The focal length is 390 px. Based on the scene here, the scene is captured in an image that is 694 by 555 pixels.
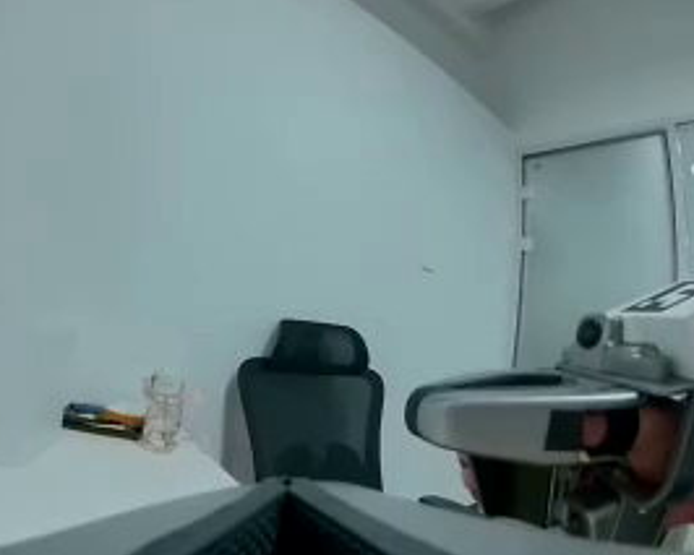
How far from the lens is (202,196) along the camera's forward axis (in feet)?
3.630

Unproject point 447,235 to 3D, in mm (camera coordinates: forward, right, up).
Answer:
(1923, 491, 203)

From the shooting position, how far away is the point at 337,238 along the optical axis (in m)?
1.459

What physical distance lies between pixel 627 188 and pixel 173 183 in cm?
228.0

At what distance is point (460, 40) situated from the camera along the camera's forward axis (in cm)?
243.3

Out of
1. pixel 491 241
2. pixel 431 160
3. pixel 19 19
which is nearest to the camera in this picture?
pixel 19 19

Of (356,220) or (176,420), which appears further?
(356,220)

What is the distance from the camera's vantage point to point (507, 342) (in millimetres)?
2318

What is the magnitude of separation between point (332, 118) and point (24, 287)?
1.193 m

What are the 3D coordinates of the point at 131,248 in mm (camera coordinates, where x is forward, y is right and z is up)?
(965, -582, 82)

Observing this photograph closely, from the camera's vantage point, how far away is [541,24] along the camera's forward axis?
93.29 inches

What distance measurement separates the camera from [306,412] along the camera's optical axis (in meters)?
1.181

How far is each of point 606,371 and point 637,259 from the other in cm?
222.3

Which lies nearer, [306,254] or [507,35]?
[306,254]

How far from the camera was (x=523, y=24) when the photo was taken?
2.471 meters

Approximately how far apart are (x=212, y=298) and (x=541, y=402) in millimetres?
1075

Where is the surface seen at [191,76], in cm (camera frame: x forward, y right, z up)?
(107.9, -46.3, 63.2)

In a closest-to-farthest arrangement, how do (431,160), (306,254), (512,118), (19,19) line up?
(19,19), (306,254), (431,160), (512,118)

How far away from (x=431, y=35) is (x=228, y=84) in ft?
5.363

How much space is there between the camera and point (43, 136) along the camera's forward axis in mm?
799

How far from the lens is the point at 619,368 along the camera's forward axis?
19.9 cm

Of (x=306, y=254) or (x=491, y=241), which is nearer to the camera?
(x=306, y=254)

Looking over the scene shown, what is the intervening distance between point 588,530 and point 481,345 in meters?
2.055
